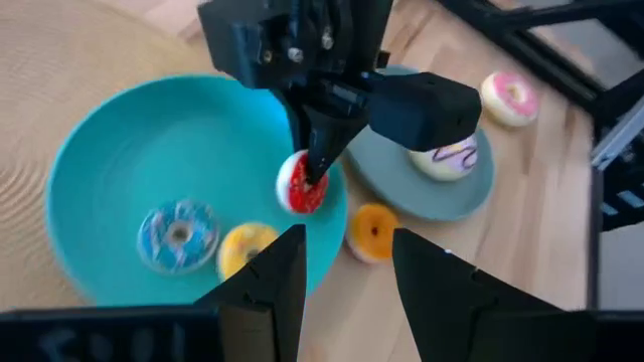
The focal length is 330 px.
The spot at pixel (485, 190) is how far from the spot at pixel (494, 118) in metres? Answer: 0.136m.
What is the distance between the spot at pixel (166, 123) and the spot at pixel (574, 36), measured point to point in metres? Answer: 0.653m.
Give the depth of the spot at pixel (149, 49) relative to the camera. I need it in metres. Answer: 0.291m.
